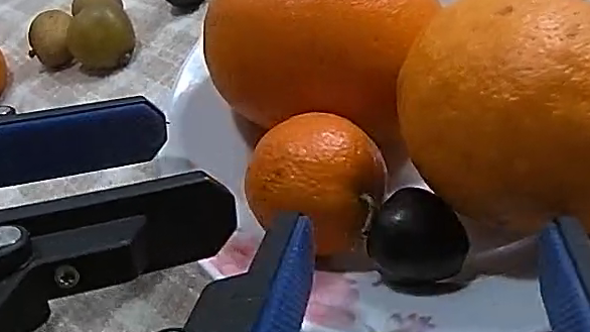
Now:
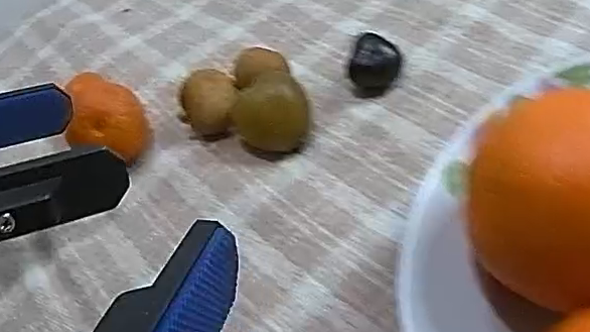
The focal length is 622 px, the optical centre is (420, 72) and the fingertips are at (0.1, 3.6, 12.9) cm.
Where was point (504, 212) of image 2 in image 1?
[227, 42]
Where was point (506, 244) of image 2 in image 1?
[232, 73]
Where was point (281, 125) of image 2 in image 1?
[105, 42]
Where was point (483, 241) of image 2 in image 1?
[218, 79]
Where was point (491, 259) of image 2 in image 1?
[230, 96]
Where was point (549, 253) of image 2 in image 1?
[270, 74]
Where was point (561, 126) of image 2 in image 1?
out of view
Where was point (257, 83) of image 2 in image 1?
[85, 10]
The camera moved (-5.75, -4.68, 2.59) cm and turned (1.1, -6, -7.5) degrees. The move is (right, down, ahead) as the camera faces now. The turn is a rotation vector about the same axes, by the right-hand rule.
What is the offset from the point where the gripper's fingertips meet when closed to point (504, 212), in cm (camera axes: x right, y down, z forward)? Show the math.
In image 1: (227, 42)
Lens distortion: small
Corrected for the turn = (227, 42) rotated by (-1.1, 6, 7.5) degrees = (301, 34)
Parallax in x = 301 - 504 = -203 px
Pixels from centre = 301 - 420 = -119 px
Depth = (focal length * move right - pixels from centre * move ahead) / parallax = (622 * (-5.75) - (-119) * 2.59) / (-203) = (-3576.5 - (-308.21)) / (-203) = -3268.29 / (-203) = 16.1 cm
Right of the camera = (x - centre x) * depth / focal length = (504 - 420) * 16.1 / 622 = 2.2 cm
Down from the camera = (y - centre y) * depth / focal length = (212 - 72) * 16.1 / 622 = 3.6 cm
Offset = (right, down, depth) - fingertips = (2.2, 3.6, 16.1) - (0.1, 3.6, 12.9) = (2.1, 0.0, 3.2) cm
Between the fingers? no
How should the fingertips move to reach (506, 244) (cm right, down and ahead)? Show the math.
In image 1: (232, 73)
Lens distortion: small
Corrected for the turn = (232, 73) rotated by (-1.1, 6, 7.5) degrees = (302, 65)
Parallax in x = 302 - 506 = -204 px
Pixels from centre = 302 - 420 = -118 px
Depth = (focal length * move right - pixels from centre * move ahead) / parallax = (622 * (-5.75) - (-118) * 2.59) / (-204) = (-3576.5 - (-305.62)) / (-204) = -3270.88 / (-204) = 16.0 cm
Right of the camera: about 2.3 cm
Down from the camera: about 4.6 cm
Offset = (right, down, depth) - fingertips = (2.3, 4.6, 16.0) - (0.1, 3.6, 12.9) = (2.2, 1.0, 3.1) cm
Between the fingers? no
